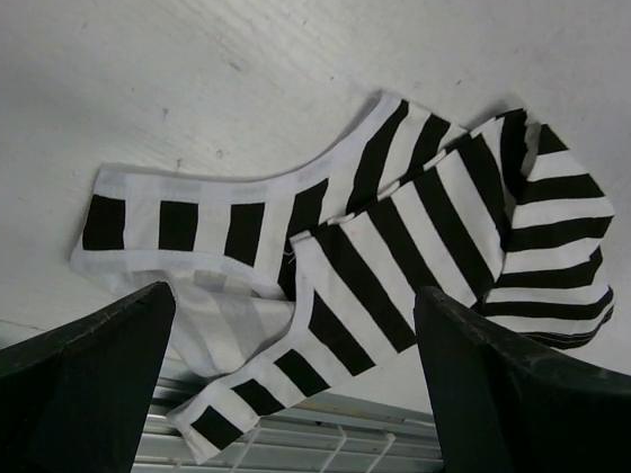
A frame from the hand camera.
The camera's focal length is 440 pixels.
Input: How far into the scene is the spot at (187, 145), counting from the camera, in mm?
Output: 225 mm
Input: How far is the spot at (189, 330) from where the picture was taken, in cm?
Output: 27.1 cm
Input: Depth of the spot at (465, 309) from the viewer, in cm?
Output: 11.8 cm
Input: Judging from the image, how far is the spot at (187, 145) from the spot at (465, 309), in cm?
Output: 16.4 cm
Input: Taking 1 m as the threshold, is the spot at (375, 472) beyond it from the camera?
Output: no
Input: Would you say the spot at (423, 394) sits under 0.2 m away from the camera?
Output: no
